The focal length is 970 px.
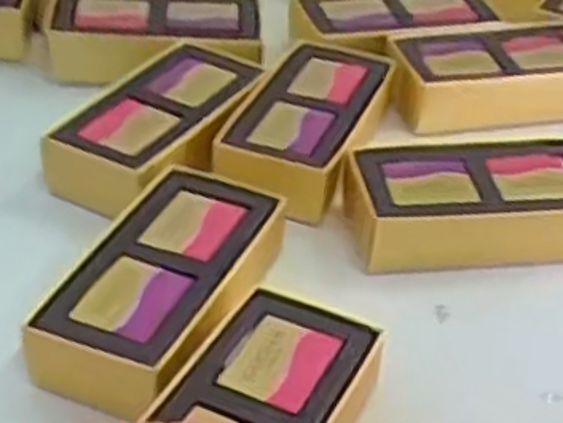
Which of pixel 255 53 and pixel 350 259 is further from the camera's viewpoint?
pixel 255 53

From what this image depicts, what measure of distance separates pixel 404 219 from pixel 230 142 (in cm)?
9.0

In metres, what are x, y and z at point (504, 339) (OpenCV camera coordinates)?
(0.095, 0.054, 0.408)

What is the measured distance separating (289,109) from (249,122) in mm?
23

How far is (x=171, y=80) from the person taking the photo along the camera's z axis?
0.50 metres

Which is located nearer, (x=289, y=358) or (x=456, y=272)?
(x=289, y=358)

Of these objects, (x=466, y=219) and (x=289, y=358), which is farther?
(x=466, y=219)

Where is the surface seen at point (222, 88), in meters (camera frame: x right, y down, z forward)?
(-0.029, -0.061, 0.492)

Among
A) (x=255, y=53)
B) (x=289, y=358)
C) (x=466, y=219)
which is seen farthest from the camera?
(x=255, y=53)

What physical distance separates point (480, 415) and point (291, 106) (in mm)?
178

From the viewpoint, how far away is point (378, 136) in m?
0.52

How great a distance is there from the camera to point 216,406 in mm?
325

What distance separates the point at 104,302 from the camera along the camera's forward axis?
0.36 m

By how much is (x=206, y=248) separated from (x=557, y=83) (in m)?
0.24

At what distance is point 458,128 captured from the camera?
52.3 cm

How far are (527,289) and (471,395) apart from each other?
0.199 feet

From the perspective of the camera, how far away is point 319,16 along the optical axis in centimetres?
55.5

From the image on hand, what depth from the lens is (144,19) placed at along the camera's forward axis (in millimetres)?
532

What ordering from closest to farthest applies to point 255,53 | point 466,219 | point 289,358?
point 289,358
point 466,219
point 255,53

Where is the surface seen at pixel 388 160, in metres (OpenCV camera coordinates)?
(0.049, -0.023, 0.443)

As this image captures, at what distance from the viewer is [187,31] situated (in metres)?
0.53

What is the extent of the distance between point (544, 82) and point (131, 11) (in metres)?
0.23

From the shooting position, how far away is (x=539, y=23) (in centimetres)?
57.0
